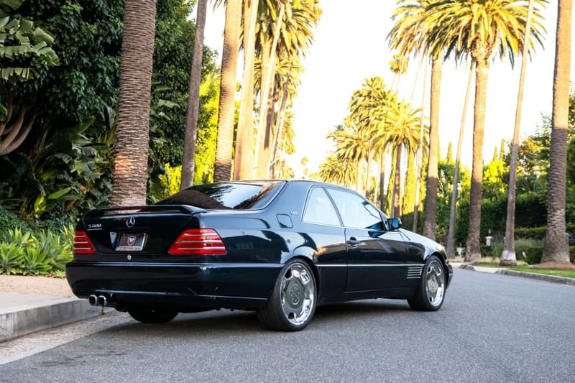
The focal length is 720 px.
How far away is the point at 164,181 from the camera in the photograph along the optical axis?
1420 inches

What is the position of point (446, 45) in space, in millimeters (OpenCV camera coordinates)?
(9579, -8779, 43031)

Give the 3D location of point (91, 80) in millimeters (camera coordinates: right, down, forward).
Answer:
(-5375, -3057, 19625)

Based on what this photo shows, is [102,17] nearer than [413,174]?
Yes

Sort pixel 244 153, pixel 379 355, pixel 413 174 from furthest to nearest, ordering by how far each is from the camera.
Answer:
1. pixel 413 174
2. pixel 244 153
3. pixel 379 355

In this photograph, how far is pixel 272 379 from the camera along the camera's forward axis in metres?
5.07

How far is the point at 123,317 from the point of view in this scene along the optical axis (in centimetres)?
841

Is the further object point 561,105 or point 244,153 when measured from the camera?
point 244,153

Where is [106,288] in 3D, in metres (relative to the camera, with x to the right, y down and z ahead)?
(-1.70, 0.91, 6.71)

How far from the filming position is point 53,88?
1805 centimetres

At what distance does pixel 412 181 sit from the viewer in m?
75.4

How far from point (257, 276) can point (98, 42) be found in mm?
14126

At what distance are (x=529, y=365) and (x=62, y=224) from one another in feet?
55.9

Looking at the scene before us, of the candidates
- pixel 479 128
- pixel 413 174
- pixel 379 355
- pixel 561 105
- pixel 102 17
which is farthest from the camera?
pixel 413 174

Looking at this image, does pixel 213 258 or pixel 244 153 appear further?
pixel 244 153

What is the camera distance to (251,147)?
32.8 meters

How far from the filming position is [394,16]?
56.6m

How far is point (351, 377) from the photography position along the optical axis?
17.0 ft

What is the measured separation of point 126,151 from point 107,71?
25.0 ft

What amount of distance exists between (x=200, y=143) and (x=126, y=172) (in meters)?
28.5

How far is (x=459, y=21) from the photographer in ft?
134

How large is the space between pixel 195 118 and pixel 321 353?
1843cm

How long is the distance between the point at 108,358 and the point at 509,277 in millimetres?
17473
